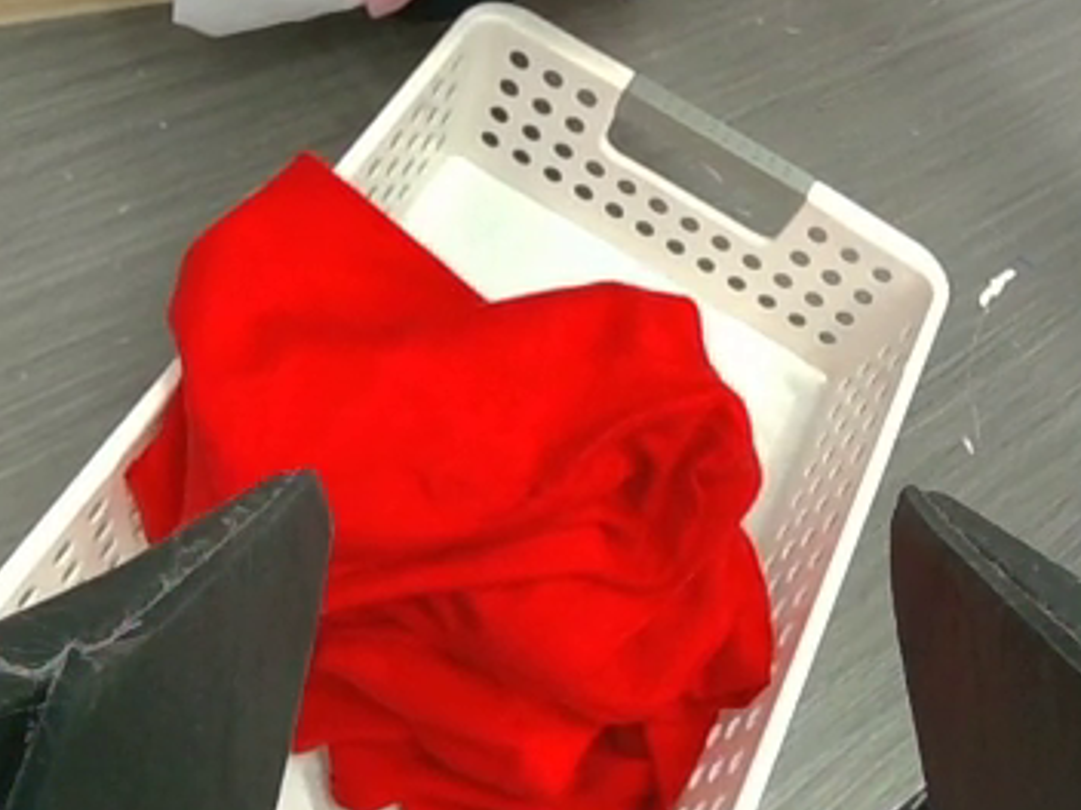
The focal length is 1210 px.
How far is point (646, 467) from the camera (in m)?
0.343
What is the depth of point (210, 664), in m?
0.108
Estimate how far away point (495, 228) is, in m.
0.498
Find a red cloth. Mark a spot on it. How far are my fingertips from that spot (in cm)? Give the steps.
Where the fingertips would meet: pixel (606, 507), depth ~ 14.9 cm
Red cloth: pixel (545, 609), depth ~ 32.1 cm
Forward = object depth - fingertip depth = 32.1 - 14.9 = 17.2 cm
Right of the fingertips ~ -1.9 cm
Down from the fingertips ~ 4.7 cm
Distance = sqrt(forward**2 + right**2 + down**2) = sqrt(17.2**2 + (-1.9)**2 + 4.7**2) = 17.9 cm
